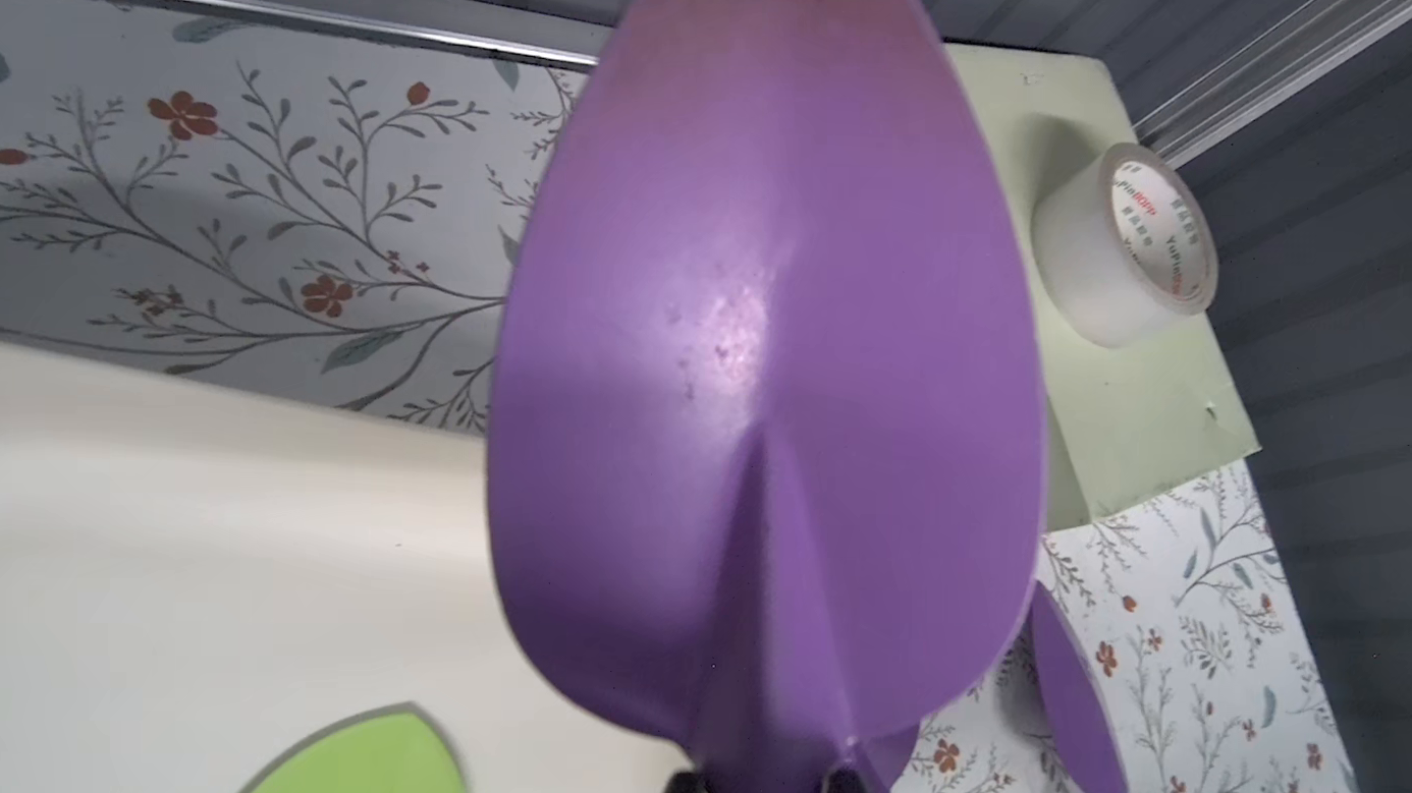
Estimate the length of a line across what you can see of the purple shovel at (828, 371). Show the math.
Real size ≈ 6.3 cm
Opposite edges: (494, 371), (1039, 371)
Size in the image = 1039 − 494 = 545 px
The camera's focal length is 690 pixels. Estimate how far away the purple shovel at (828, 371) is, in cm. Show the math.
Distance from the camera = focal length × real size ÷ size in the image = 690 × 6.3 ÷ 545 = 8.0 cm
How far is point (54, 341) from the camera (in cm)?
21.2
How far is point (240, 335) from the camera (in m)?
0.24
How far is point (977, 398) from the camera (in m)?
0.08
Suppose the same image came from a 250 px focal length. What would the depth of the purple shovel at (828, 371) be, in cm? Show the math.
Distance from the camera = focal length × real size ÷ size in the image = 250 × 6.3 ÷ 545 = 2.9 cm
